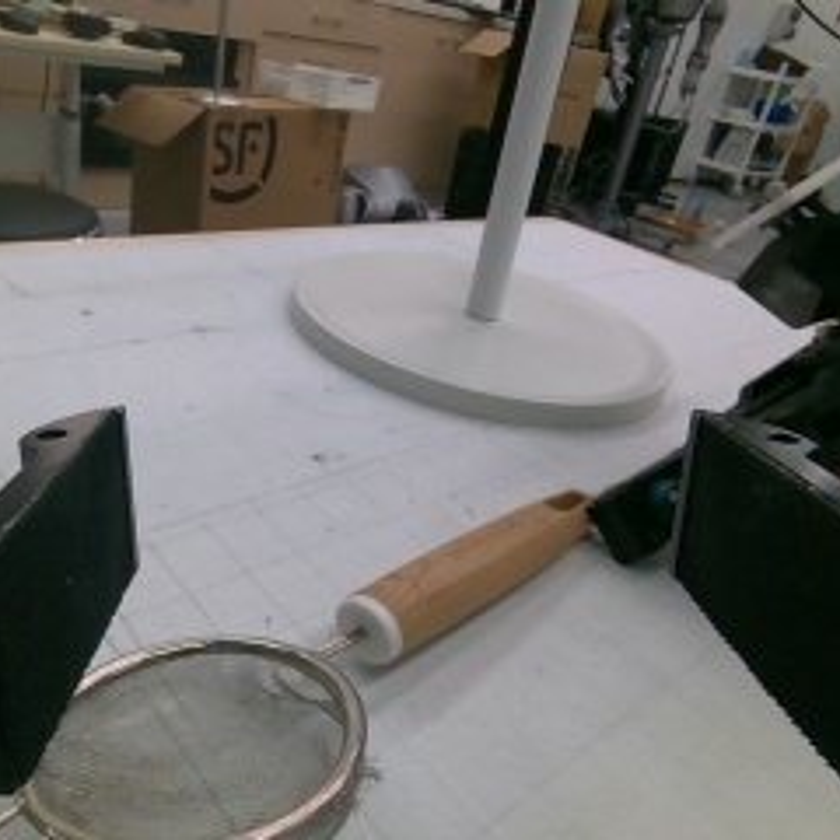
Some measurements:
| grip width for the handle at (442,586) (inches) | 0.8 |
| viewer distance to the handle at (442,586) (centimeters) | 21.1 |
